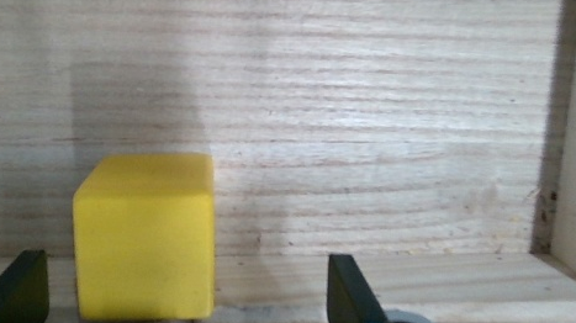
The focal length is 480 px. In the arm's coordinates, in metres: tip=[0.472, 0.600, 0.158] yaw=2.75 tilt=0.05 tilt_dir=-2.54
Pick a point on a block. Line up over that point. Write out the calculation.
Block: pixel (144, 236)
Where the gripper would land: (192, 262)
Gap right in the image ≈ -0.016 m
Gap up in the image ≈ 0.010 m
Image right, in the arm's axes = (cos(yaw), sin(yaw)) = (cos(2.75), sin(2.75)) = (-0.924, 0.382)
Image up, in the arm's axes = (-sin(yaw), cos(yaw)) = (-0.382, -0.924)
Move = gap right · image right + gap up · image up = -0.016 · (-0.924, 0.382) + 0.010 · (-0.382, -0.924) = (0.011, -0.015) m
Goal = tip + move = (0.472, 0.600) + (0.011, -0.015) = (0.483, 0.585) m
Length of the move = √(0.011² + (-0.015)²) = 0.019 m
Lined up before moving (within 0.02 m)? 0.019 < 0.02, so yes
